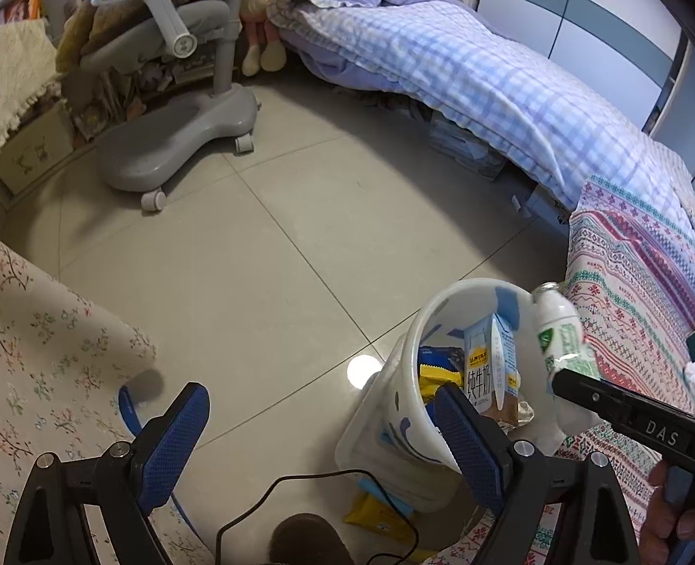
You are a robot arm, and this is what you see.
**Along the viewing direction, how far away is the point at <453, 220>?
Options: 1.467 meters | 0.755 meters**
0.755 meters

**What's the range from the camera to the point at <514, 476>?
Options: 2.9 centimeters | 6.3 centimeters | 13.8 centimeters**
6.3 centimeters

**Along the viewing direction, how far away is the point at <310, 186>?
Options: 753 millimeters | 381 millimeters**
753 millimeters

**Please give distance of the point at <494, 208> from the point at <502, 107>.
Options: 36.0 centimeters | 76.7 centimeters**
36.0 centimeters

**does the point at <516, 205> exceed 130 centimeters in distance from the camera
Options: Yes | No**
No

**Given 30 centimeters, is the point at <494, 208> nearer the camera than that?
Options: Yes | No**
No

